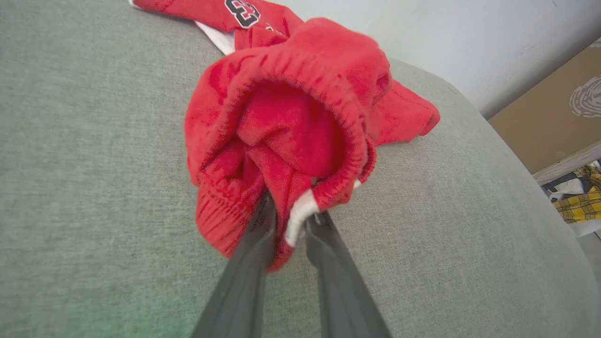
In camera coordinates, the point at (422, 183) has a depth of 8.1 in.
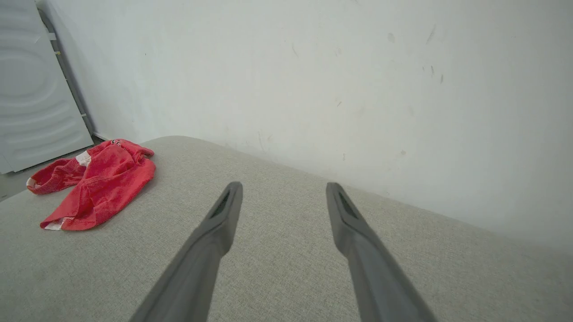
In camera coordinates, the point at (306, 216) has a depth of 13.1 in.
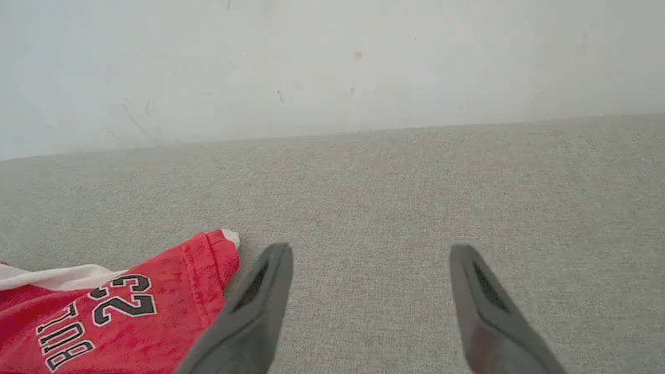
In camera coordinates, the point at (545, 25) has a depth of 18.2 in.
